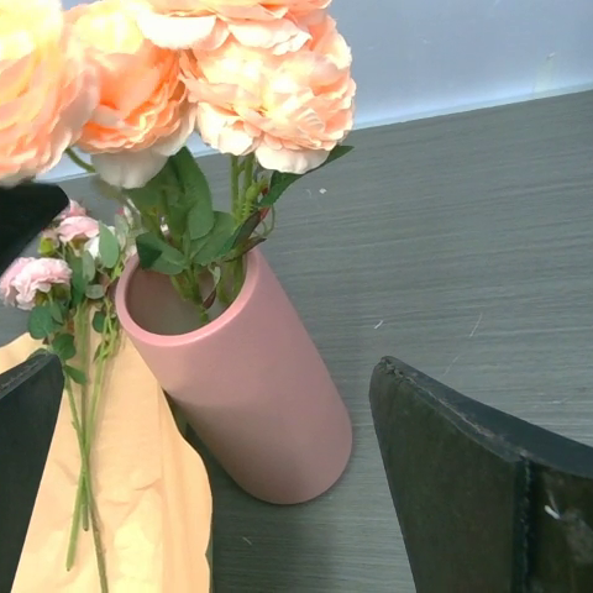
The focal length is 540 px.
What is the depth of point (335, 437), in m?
0.43
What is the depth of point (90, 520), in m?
0.53
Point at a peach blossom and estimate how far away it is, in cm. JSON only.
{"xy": [273, 110], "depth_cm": 19.8}
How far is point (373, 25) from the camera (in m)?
0.63
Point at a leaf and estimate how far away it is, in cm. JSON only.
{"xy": [106, 237], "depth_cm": 66.8}
